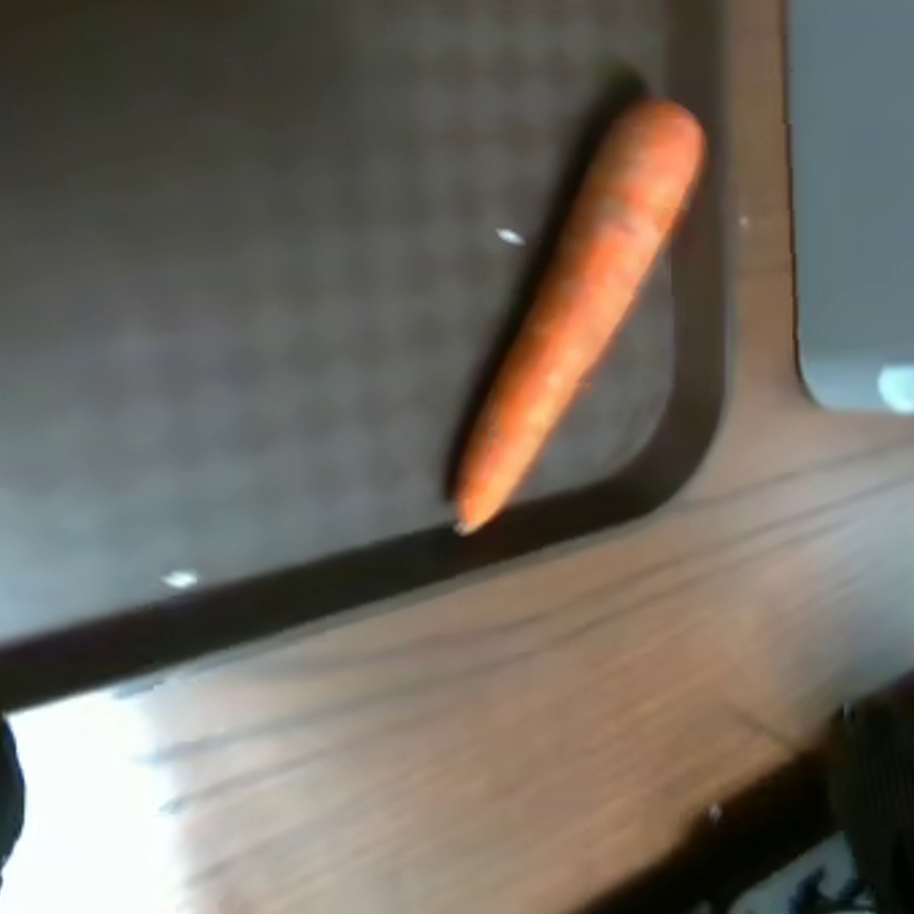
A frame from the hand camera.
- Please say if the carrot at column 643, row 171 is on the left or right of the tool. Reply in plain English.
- I'm going with right.
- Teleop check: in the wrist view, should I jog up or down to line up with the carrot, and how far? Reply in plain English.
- It's 33 mm up.
